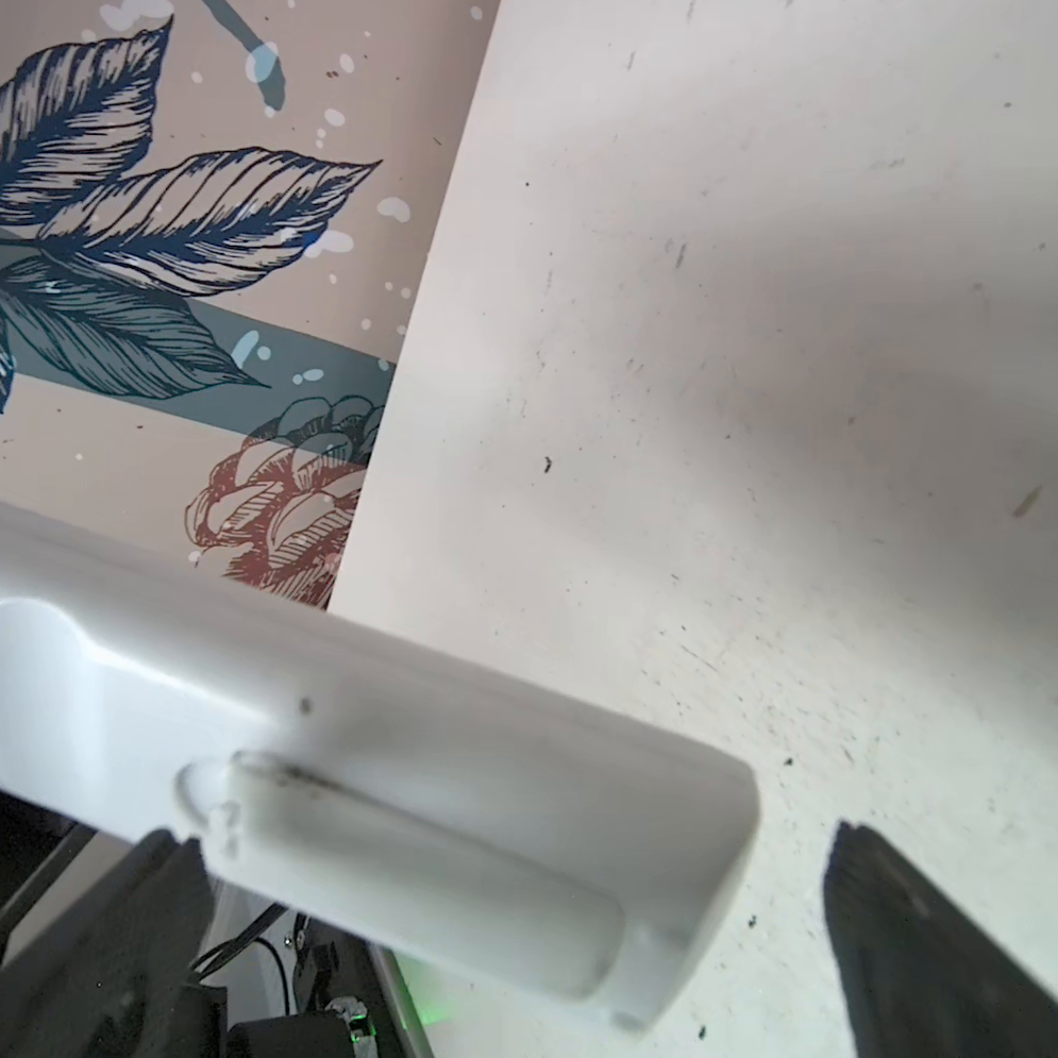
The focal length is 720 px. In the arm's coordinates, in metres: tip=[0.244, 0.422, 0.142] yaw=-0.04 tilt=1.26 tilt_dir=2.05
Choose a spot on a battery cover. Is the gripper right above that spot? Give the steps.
Battery cover: at (433, 853)
Where the gripper would land: (552, 862)
Error right in the image ~ -0.012 m
Error up in the image ~ 0.001 m
Image right, in the arm's axes = (cos(yaw), sin(yaw)) = (cos(-0.04), sin(-0.04)) = (0.999, -0.040)
Image up, in the arm's axes = (-sin(yaw), cos(yaw)) = (0.040, 0.999)
Move = error right * image right + error up * image up = -0.012 * (0.999, -0.040) + 0.001 * (0.040, 0.999) = (-0.012, 0.001) m
New position = tip + move = (0.244, 0.422) + (-0.012, 0.001) = (0.232, 0.423) m
Length of the move = sqrt((-0.012)**2 + 0.001**2) = 0.012 m
Lined up (within 0.02 m)? 0.012 < 0.02, so yes
